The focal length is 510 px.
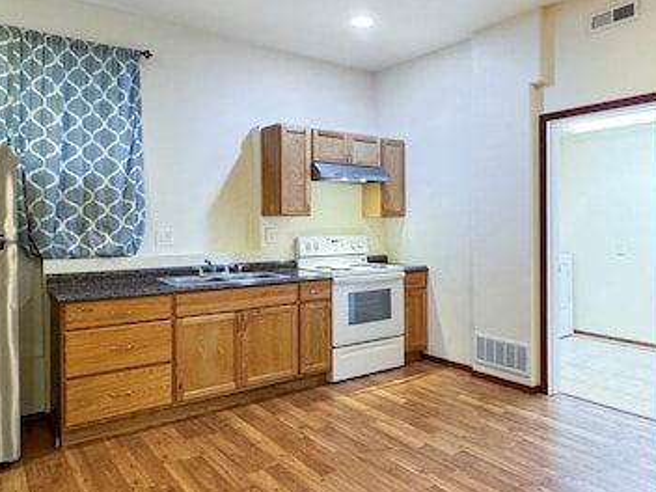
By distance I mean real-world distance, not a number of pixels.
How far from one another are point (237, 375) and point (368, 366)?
114 centimetres

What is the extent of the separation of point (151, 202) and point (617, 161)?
14.9 ft

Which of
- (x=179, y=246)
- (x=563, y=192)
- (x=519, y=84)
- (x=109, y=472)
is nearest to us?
(x=109, y=472)

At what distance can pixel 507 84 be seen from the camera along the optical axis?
3.82 m

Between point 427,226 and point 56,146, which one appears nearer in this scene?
point 56,146

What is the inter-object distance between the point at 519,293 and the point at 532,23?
210 centimetres

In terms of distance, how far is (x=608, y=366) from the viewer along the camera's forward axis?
4.32 m

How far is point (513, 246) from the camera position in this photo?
3.89 m

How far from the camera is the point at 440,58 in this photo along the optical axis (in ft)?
15.1

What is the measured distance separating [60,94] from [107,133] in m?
0.37

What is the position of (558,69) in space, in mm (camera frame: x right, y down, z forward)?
(1742, -1332, 3522)

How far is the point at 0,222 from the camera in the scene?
3223mm

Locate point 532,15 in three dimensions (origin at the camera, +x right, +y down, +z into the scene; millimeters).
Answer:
(1559, -1759, 3563)

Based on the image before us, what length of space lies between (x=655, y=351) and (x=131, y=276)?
4710 mm

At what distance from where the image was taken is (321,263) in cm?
495

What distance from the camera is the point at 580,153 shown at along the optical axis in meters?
5.37

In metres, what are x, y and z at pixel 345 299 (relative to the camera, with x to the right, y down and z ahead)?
(0.19, 0.43, 4.40)

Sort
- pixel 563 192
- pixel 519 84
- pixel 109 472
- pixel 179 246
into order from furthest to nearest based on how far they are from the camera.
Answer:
1. pixel 563 192
2. pixel 179 246
3. pixel 519 84
4. pixel 109 472

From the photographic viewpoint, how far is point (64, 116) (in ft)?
12.9

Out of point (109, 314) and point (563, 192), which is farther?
point (563, 192)

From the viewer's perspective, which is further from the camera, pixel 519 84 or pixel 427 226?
pixel 427 226

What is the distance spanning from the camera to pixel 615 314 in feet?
16.8

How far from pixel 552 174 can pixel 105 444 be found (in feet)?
11.5
